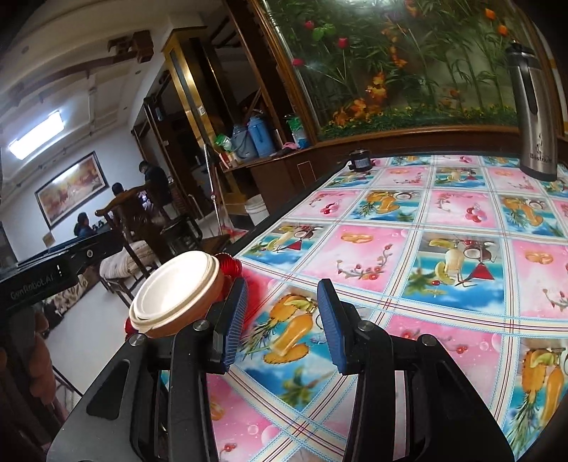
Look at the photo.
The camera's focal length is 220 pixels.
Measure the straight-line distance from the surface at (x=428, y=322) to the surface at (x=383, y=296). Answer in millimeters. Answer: Approx. 61 mm
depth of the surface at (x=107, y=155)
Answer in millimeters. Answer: Approx. 3440 mm
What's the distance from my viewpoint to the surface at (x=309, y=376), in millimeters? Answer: Approx. 164 mm
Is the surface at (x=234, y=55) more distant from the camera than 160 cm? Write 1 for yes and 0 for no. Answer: 1
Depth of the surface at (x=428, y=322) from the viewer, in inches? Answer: Approx. 6.3 in
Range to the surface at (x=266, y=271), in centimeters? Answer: Approx. 33.5 cm
